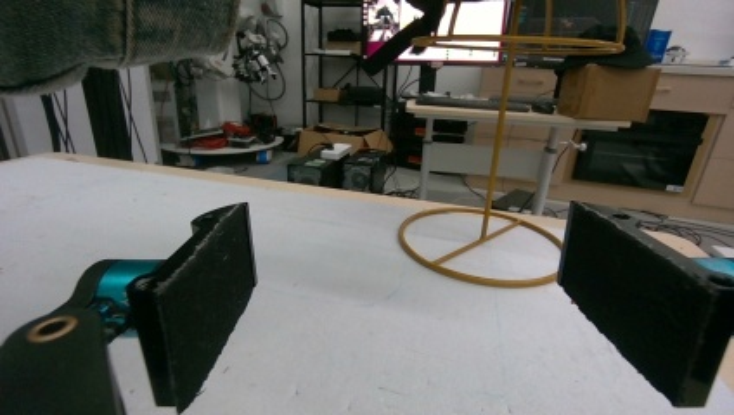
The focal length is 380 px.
(1) Depth-wise, which is further back, the point at x=193, y=336 or the point at x=153, y=125? Reply in plain English.
Solution: Of the point at x=193, y=336 and the point at x=153, y=125, the more distant from the viewpoint is the point at x=153, y=125.
(2) Is the point at x=194, y=336 or is the point at x=170, y=251 the farther one from the camera? Reply in plain English.
Solution: Between the point at x=194, y=336 and the point at x=170, y=251, the greater distance from the camera belongs to the point at x=170, y=251.
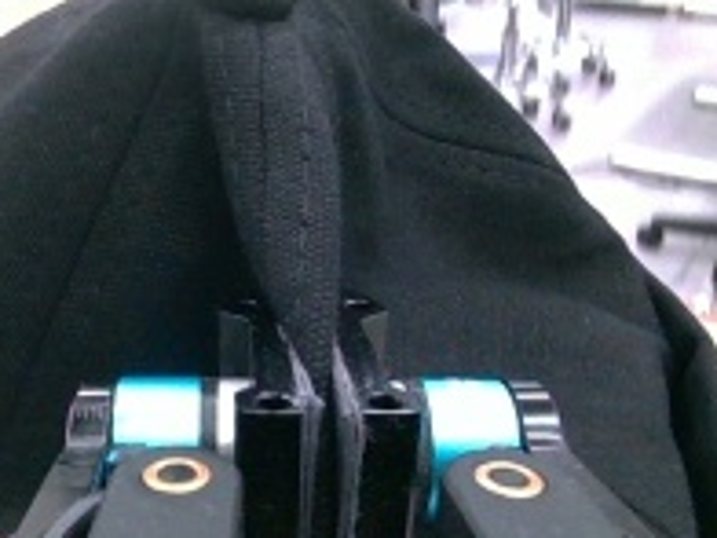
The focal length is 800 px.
(3) Depth-wise, which is further back, the point at x=27, y=206 or the point at x=510, y=506? Reply in plain English.
Solution: Of the point at x=27, y=206 and the point at x=510, y=506, the more distant from the viewpoint is the point at x=27, y=206.
(4) Is the point at x=367, y=356 or is the point at x=422, y=360 the farther one from the camera? Reply in plain English.
Solution: Between the point at x=367, y=356 and the point at x=422, y=360, the greater distance from the camera belongs to the point at x=422, y=360.
